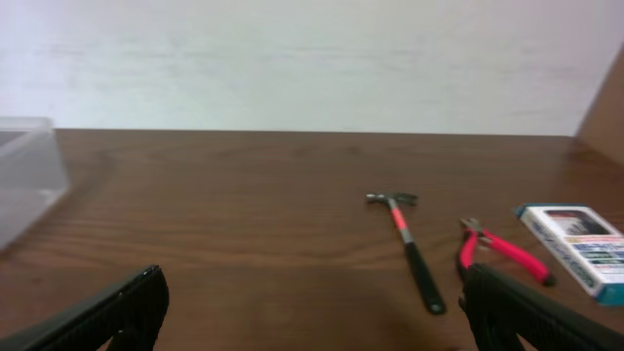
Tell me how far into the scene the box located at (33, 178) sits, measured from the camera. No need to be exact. 36 centimetres.
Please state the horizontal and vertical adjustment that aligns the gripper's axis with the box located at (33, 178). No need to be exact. Left: 32 centimetres; down: 8 centimetres.
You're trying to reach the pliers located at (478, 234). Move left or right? Right.
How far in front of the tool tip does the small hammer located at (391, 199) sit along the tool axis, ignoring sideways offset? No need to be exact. 30 centimetres.
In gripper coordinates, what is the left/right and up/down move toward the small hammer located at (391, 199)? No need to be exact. Right: 11 centimetres; down: 13 centimetres.
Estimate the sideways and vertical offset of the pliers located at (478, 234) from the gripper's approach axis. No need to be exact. Right: 19 centimetres; down: 14 centimetres.
